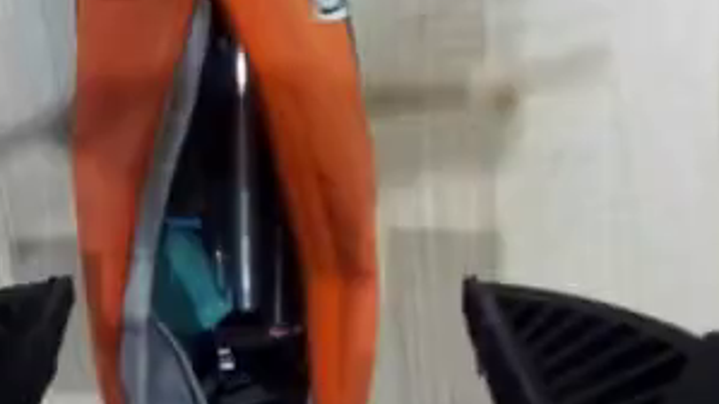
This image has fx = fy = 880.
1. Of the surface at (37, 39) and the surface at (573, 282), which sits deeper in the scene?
Seen from the camera, of the surface at (37, 39) and the surface at (573, 282) the further one is the surface at (573, 282).
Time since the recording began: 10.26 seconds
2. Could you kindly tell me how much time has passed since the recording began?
10.26 seconds have passed since the recording began.
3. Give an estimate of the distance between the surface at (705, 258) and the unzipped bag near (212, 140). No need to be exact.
As the crow flies, the surface at (705, 258) to the unzipped bag near (212, 140) is 20 centimeters.
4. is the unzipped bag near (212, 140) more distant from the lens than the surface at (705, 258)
no
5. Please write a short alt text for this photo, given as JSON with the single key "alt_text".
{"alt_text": "An open orange pouch with dark and teal items inside, lying on a pale surface between two black gripper fingers."}
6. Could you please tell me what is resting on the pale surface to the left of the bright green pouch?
The pouch is orange, not green.
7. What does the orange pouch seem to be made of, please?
Fabric, by the look of it.
